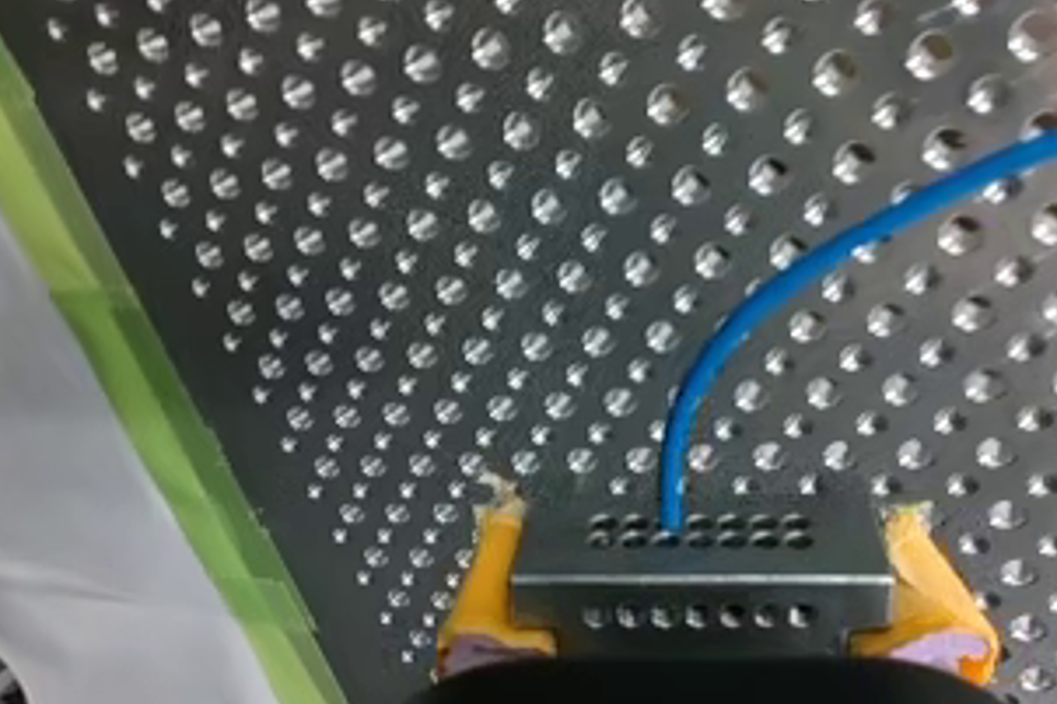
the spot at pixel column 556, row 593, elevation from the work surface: 15.0 cm
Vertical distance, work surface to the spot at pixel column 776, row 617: 14.3 cm
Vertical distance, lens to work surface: 22.0 cm
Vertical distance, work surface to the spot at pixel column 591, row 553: 14.4 cm
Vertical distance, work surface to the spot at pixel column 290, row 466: 0.0 cm
